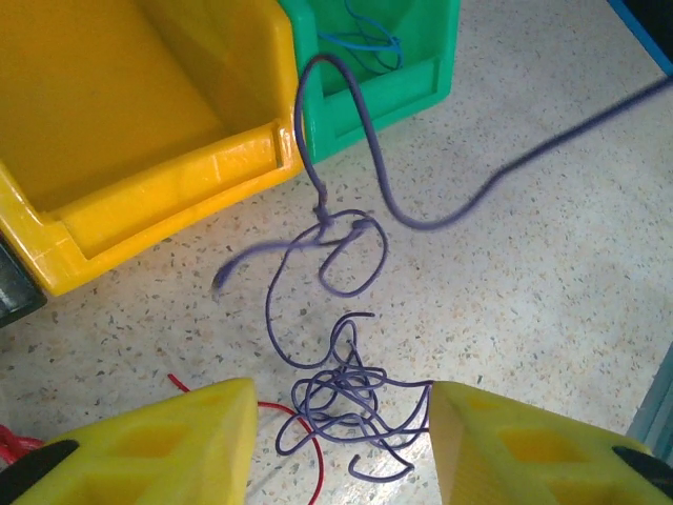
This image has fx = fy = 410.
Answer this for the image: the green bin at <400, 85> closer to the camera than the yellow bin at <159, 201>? No.
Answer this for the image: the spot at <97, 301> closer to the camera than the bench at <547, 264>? Yes.
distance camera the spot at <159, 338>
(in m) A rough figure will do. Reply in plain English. Relative to the camera, the spot at <159, 338> sits at a depth of 0.18 meters.
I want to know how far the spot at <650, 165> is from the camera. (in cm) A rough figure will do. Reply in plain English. In camera coordinates, the spot at <650, 165> has a depth of 39 centimeters.
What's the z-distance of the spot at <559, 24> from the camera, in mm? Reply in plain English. The range from the camera to the spot at <559, 24> is 417 millimeters.
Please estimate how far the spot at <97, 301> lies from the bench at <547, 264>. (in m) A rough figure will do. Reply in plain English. Taking depth into account, the spot at <97, 301> and the bench at <547, 264> are 0.27 meters apart.
